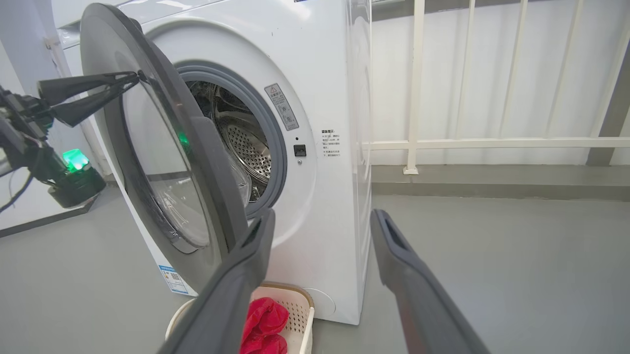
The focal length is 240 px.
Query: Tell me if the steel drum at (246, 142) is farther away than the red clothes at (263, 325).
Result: yes
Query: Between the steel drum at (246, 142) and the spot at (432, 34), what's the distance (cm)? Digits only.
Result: 103.3
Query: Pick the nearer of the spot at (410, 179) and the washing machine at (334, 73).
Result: washing machine at (334, 73)
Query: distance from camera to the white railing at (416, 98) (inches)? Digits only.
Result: 46.2
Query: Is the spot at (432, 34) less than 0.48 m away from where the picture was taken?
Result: no
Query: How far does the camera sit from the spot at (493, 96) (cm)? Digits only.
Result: 116.5
